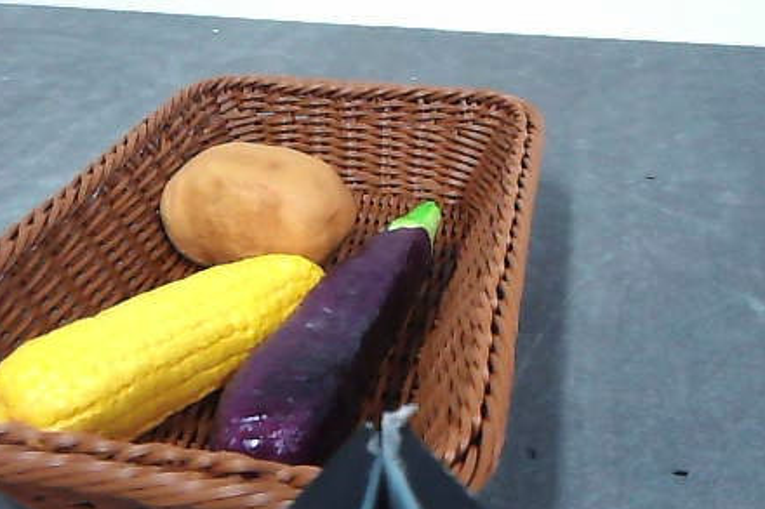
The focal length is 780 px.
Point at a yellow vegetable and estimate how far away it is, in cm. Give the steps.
Position in the image: (113, 370)
Opposite edges: (134, 297), (180, 409)
Apparent span = √((180 - 134)² + (409 - 297)²) = 121 px
True span ≈ 4.2 cm
Depth = focal length × true span / apparent span = 780 × 4.2 / 121 = 27.1 cm
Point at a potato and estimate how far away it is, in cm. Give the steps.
Position in the image: (242, 200)
Opposite edges: (160, 204), (353, 201)
Apparent span = √((353 - 160)² + (204 - 201)²) = 193 px
True span ≈ 8.6 cm
Depth = focal length × true span / apparent span = 780 × 8.6 / 193 = 34.8 cm
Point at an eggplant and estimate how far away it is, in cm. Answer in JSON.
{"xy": [287, 405], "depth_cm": 23.3}
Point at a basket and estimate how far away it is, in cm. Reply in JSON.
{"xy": [404, 145], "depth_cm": 42.4}
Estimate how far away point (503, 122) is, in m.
0.399
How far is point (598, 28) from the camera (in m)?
0.693
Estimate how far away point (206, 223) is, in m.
0.331
